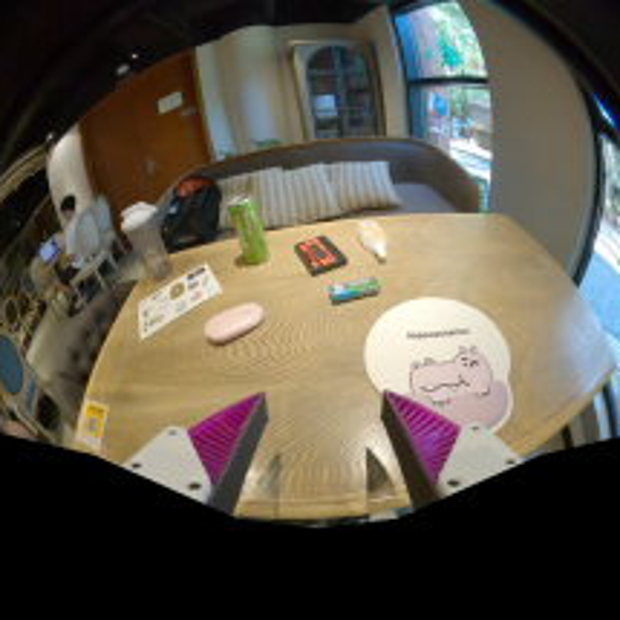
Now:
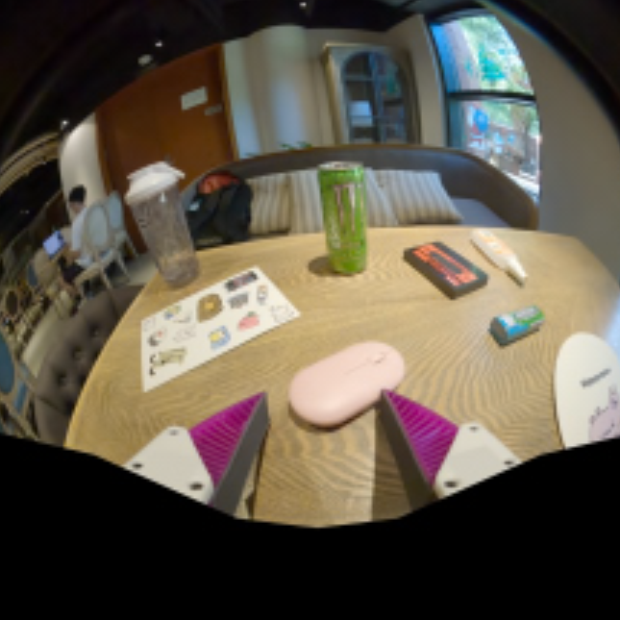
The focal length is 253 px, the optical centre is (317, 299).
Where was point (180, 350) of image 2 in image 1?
[160, 316]
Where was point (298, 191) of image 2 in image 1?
[257, 190]
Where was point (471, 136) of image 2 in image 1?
[431, 121]
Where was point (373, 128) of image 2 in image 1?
[337, 119]
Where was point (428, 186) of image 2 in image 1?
[372, 175]
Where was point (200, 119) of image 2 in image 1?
[176, 122]
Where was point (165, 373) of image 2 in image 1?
[153, 328]
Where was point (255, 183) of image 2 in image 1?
[223, 184]
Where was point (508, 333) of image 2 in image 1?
[335, 296]
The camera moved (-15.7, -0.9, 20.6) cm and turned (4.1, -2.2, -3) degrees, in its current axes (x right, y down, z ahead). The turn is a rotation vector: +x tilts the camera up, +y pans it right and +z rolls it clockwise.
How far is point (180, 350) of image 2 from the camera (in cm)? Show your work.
In image 1: (160, 316)
Lens distortion: too large to triangulate
Depth ≈ 27.3 cm
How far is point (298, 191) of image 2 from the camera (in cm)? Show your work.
In image 1: (257, 190)
Lens distortion: too large to triangulate
Depth ≈ 106.6 cm
